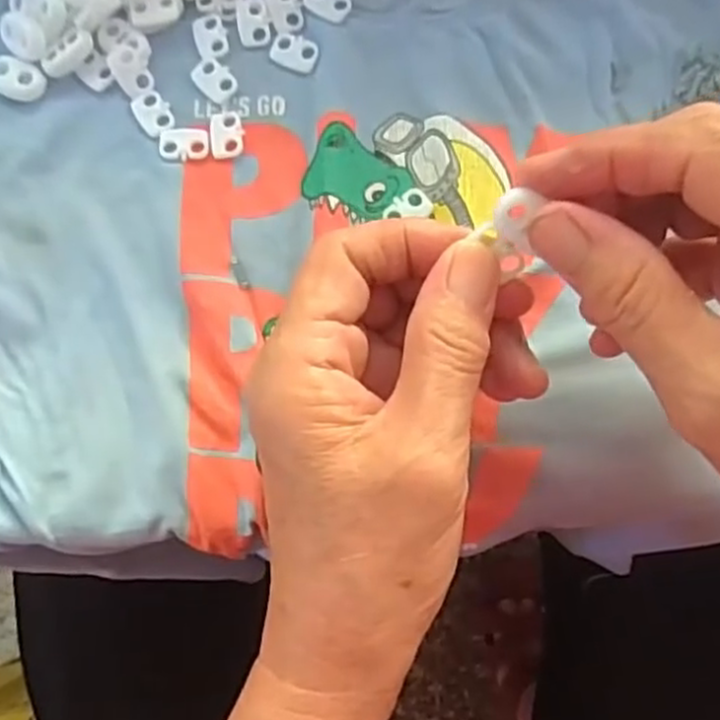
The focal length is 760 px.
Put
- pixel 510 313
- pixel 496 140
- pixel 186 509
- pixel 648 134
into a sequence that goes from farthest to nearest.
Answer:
pixel 496 140 → pixel 186 509 → pixel 510 313 → pixel 648 134

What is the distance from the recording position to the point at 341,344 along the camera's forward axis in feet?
0.684

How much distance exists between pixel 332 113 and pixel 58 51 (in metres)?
0.109

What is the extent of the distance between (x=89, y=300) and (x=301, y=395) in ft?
0.385

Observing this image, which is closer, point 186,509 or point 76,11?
point 186,509

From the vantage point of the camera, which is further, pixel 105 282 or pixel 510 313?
pixel 105 282

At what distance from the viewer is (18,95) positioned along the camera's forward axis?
292 mm

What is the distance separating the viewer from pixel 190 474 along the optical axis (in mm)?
256

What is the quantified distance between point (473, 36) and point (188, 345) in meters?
0.163

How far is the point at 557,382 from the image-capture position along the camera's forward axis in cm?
26.3

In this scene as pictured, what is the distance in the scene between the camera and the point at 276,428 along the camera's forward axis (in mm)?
200

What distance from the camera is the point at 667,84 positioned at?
0.291 meters

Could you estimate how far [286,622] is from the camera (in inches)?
8.14

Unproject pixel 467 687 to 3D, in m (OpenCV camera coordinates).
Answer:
(0.105, 0.322, 0.744)

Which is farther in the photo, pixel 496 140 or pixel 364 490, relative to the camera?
pixel 496 140

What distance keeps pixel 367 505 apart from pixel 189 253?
0.130 meters

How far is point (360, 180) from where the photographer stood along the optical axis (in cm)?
28.4

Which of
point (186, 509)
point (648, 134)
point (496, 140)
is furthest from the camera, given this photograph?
point (496, 140)

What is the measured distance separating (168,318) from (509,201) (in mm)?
129

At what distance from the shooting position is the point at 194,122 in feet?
0.958

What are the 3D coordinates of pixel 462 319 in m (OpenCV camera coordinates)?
(0.028, -0.011, 0.205)

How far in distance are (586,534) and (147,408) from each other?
0.240 m

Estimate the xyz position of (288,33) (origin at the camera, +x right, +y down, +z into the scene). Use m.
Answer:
(-0.028, -0.128, 0.298)
